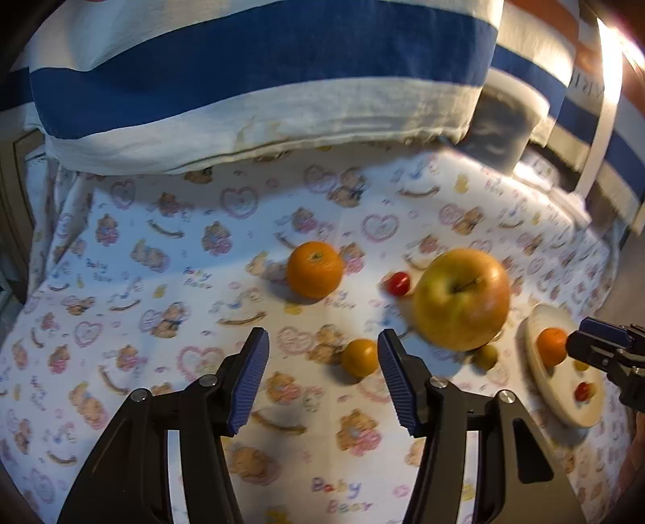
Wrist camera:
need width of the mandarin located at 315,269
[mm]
About 49 mm
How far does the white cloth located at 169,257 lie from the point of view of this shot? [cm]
About 21.8 cm
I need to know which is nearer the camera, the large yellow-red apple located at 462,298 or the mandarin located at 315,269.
The large yellow-red apple
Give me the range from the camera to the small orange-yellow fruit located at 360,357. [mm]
About 160 mm
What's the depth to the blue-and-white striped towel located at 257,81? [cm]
About 11.2 cm
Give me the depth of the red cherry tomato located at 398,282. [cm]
About 23.6 cm
